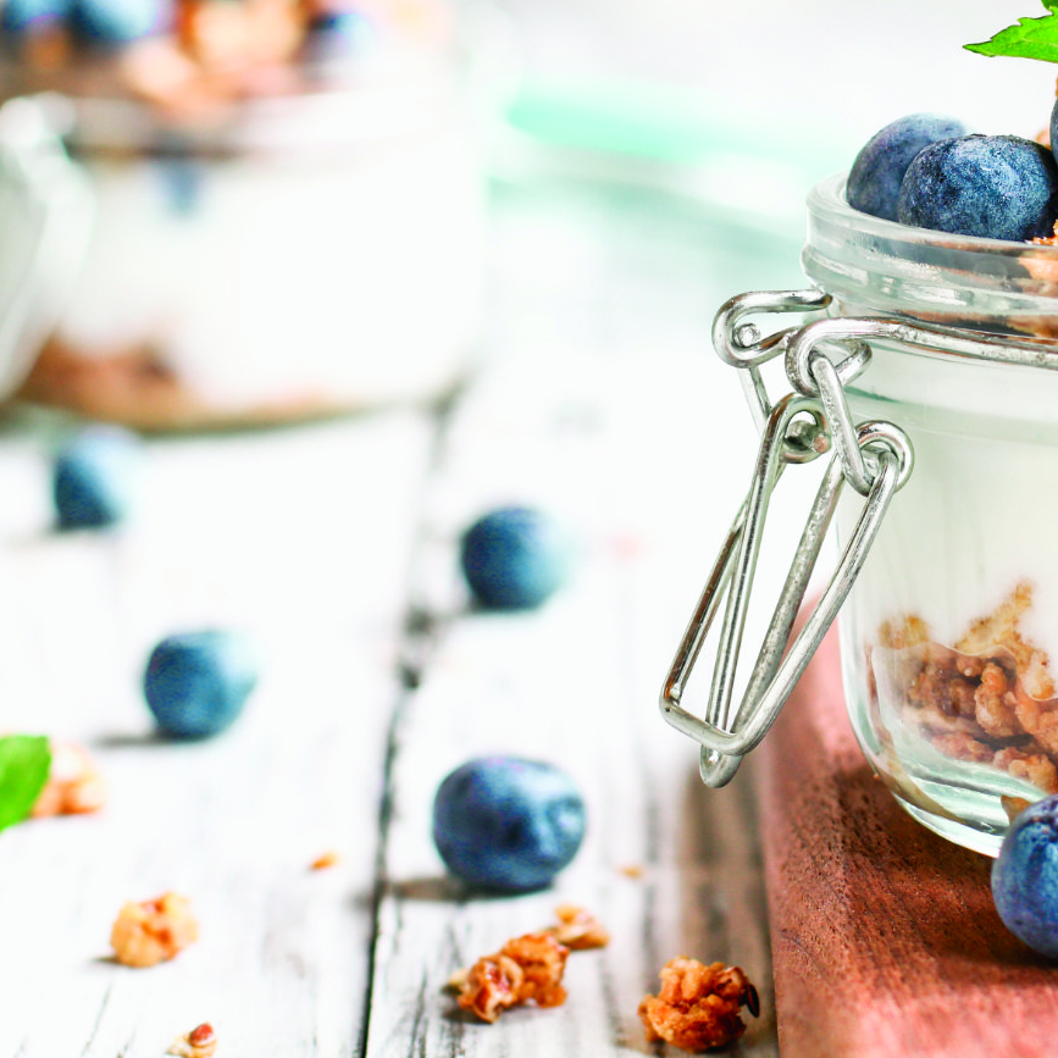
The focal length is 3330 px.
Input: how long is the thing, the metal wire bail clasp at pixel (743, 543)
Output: 4.9 cm
